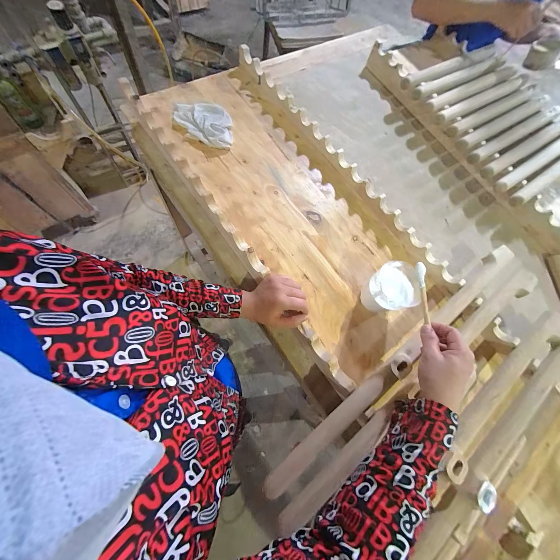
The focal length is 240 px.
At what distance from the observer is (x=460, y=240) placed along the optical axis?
2.063ft

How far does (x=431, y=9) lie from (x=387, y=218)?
0.85 m

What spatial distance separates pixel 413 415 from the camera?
31.6 cm

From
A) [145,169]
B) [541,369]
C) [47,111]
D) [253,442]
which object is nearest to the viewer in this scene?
[541,369]

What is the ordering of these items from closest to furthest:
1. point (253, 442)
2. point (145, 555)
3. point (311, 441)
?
point (145, 555)
point (311, 441)
point (253, 442)

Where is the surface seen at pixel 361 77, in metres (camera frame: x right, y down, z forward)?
(0.275, -0.681, 0.815)

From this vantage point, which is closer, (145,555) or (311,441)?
(145,555)

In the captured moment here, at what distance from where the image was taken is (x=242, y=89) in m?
0.67

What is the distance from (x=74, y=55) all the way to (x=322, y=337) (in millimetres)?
1286

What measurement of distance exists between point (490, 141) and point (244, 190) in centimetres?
70.5

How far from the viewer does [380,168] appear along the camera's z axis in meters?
0.68

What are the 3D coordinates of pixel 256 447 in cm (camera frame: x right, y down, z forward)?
(-11.6, 84.1, 121.8)

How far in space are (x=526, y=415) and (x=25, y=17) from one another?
166.7cm

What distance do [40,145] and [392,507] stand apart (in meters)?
1.55

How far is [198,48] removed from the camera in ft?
5.91

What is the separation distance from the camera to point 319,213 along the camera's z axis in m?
0.58

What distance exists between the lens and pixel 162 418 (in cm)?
21.7

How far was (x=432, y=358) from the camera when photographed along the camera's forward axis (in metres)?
0.34

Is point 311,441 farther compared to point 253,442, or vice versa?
point 253,442

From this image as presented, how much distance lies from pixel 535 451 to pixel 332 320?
494 millimetres

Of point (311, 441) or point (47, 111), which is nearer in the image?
point (311, 441)

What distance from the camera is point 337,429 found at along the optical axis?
1.238 feet

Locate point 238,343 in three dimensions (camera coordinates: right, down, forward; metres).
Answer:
(-0.231, 0.354, 1.357)
